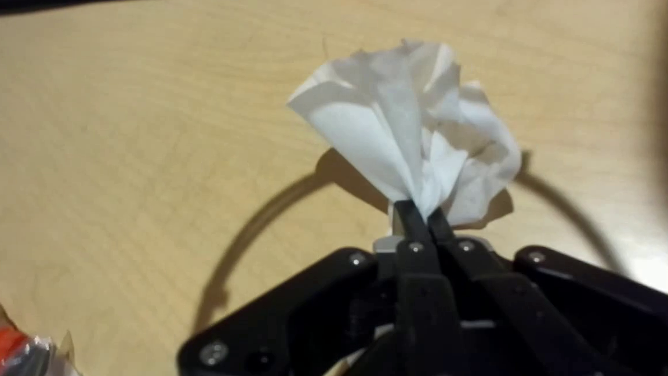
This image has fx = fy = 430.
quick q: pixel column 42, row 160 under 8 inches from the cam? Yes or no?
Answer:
no
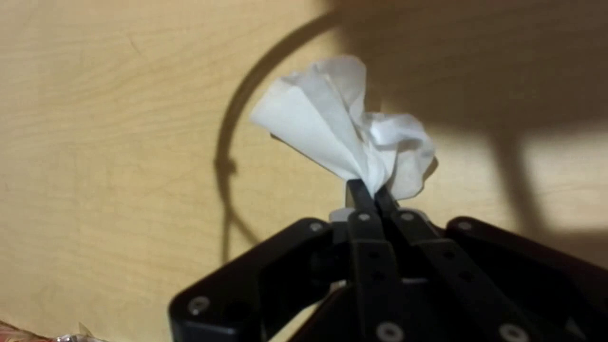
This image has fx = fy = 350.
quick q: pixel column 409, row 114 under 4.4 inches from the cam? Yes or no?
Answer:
no
